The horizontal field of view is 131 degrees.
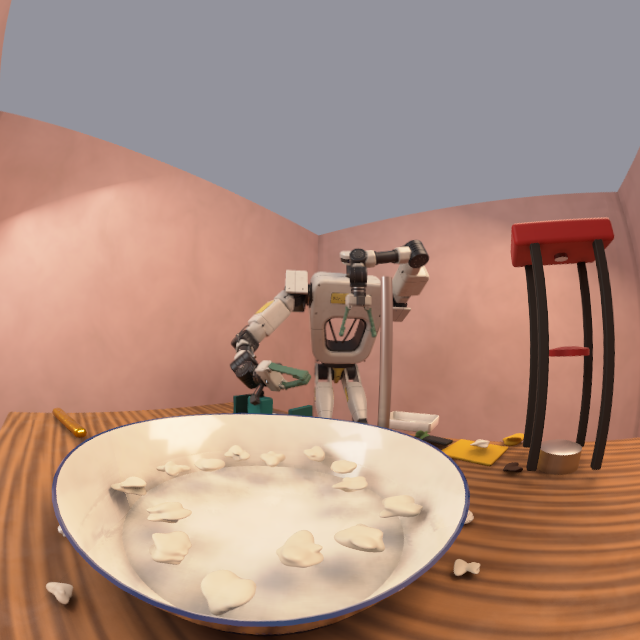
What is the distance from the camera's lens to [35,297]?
0.970m

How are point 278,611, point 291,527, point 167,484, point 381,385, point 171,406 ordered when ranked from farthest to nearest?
point 171,406 > point 381,385 > point 167,484 > point 291,527 > point 278,611

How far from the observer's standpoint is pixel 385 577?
21.1cm

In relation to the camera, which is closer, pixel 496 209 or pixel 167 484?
pixel 167 484

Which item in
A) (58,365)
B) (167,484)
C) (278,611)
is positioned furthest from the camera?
(58,365)

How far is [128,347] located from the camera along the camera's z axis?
1459 mm

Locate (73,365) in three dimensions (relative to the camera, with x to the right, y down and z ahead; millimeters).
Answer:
(-1412, 261, 1154)

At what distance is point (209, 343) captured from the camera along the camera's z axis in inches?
77.36

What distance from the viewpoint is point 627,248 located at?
121.9 centimetres

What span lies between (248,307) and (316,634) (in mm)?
2263

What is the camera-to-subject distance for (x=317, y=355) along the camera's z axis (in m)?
1.562

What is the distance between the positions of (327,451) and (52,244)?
177.0 centimetres

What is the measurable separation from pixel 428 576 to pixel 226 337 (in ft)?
6.807

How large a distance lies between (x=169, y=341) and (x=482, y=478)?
185.2cm

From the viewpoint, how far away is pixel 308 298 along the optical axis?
4.679ft

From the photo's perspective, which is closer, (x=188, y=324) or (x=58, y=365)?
(x=58, y=365)

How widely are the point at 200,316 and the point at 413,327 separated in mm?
1757

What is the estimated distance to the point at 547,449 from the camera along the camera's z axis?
1.342 feet

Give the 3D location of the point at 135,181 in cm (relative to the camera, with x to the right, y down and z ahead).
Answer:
(-125.1, -93.9, 145.3)

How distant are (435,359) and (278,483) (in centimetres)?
206.2

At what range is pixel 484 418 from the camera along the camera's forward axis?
191.0 centimetres

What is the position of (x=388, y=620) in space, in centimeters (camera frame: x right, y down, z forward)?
(6.5, 28.5, 14.9)

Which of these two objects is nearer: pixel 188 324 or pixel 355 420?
pixel 355 420
